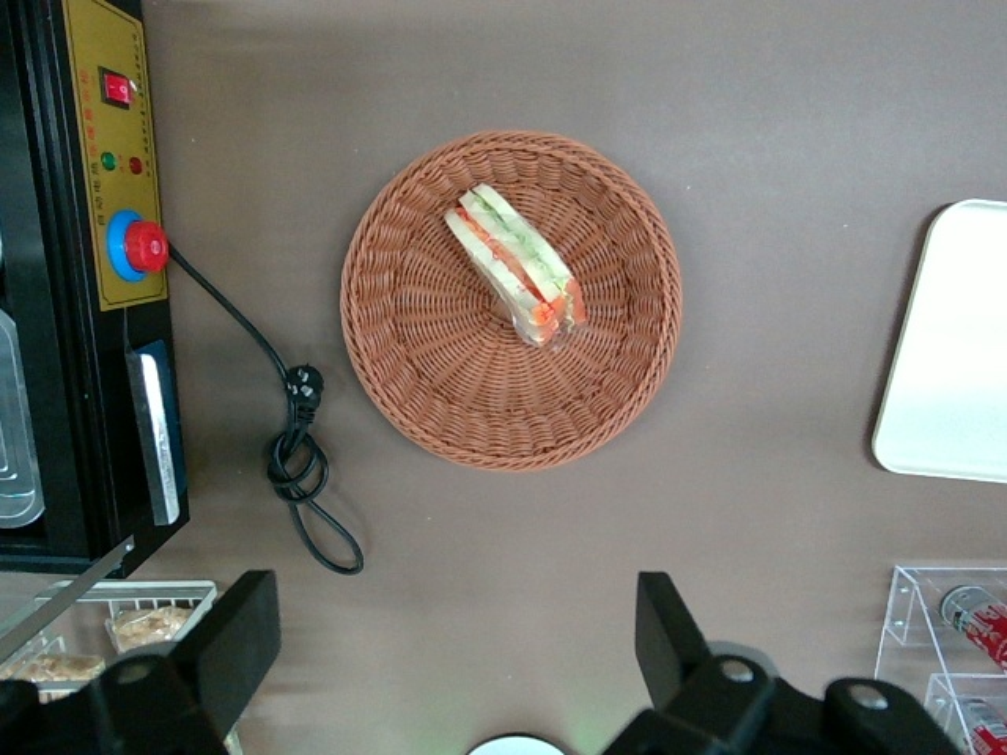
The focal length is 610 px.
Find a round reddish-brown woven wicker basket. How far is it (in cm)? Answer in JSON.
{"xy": [411, 340], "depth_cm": 57.3}
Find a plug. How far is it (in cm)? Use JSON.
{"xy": [306, 386], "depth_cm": 57.1}
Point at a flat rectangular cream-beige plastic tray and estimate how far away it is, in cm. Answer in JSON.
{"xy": [952, 340], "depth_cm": 57.5}
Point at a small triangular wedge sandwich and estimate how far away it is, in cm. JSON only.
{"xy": [515, 265], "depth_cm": 46.6}
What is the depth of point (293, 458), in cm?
61.4
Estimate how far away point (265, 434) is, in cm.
61.1
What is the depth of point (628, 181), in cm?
49.3
